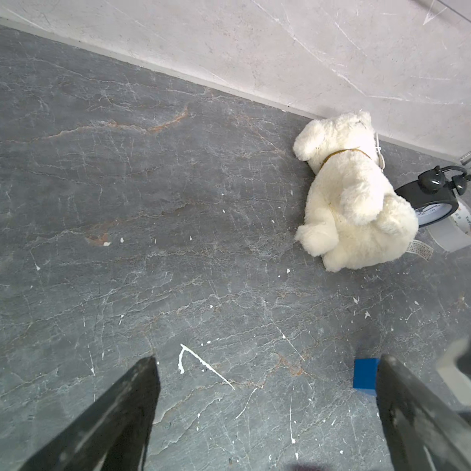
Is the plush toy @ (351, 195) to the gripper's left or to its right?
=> right
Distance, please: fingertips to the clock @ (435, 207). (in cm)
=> about 43.5 cm
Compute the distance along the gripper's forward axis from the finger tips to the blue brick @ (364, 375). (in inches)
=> about 5.8 in
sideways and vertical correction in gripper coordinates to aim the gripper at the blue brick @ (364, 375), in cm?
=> 12.0 cm to the right, 21.3 cm down
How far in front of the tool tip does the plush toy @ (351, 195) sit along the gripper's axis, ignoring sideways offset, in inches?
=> about 8.5 in
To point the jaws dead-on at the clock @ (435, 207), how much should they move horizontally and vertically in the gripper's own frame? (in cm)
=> 27.3 cm to the right, 8.0 cm down
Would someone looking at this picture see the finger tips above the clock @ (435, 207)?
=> no
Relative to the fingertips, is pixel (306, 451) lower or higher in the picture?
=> lower
